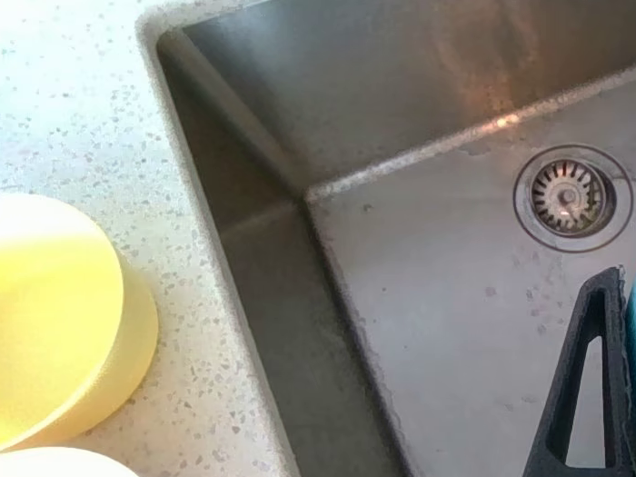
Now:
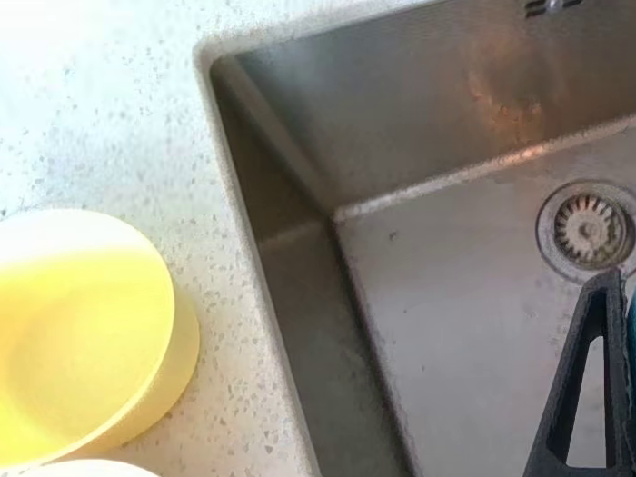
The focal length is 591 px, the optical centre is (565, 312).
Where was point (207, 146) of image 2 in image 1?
[156, 124]
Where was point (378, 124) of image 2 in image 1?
[342, 97]
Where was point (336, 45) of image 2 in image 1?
[289, 14]
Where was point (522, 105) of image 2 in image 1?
[492, 72]
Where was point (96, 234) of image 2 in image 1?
[39, 217]
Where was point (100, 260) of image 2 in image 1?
[47, 245]
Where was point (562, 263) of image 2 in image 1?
[542, 232]
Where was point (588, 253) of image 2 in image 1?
[568, 220]
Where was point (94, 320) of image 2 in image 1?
[48, 308]
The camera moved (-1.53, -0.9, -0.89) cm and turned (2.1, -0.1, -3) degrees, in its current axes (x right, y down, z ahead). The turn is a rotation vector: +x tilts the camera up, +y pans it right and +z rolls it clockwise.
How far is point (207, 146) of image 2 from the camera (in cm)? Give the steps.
Match in image 1: (156, 124)
Lens distortion: small
With the camera's turn undone = (156, 124) rotated by (-2.1, 0.1, 3) degrees = (172, 127)
Parallax in x = 172 − 207 = -35 px
Pixels from centre = 172 − 565 = -393 px
Depth = (focal length × move right − pixels from centre × move ahead) ÷ parallax = (591 × (-1.53) − (-393) × (-0.89)) ÷ (-35) = (-904.23 − 349.77) ÷ (-35) = -1254 ÷ (-35) = 35.8 cm
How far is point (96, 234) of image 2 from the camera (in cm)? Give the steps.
Match in image 1: (39, 217)
Lens distortion: small
With the camera's turn undone = (39, 217) rotated by (-2.1, 0.1, 3) degrees = (49, 212)
Parallax in x = 49 − 96 = -47 px
Pixels from centre = 49 − 565 = -516 px
Depth = (focal length × move right − pixels from centre × move ahead) ÷ parallax = (591 × (-1.53) − (-516) × (-0.89)) ÷ (-47) = (-904.23 − 459.24) ÷ (-47) = -1363.47 ÷ (-47) = 29.0 cm
